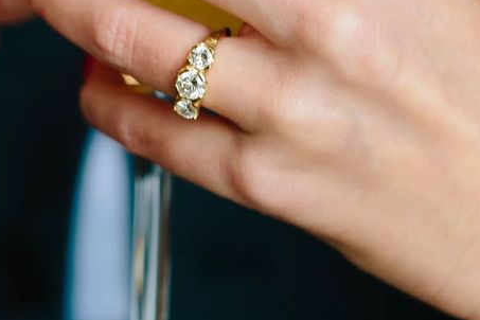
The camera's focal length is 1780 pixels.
Q: Measure the gold ring for me, longest side.
A: About 20 mm.
Q: depth from camera for the gold ring
A: About 357 mm.
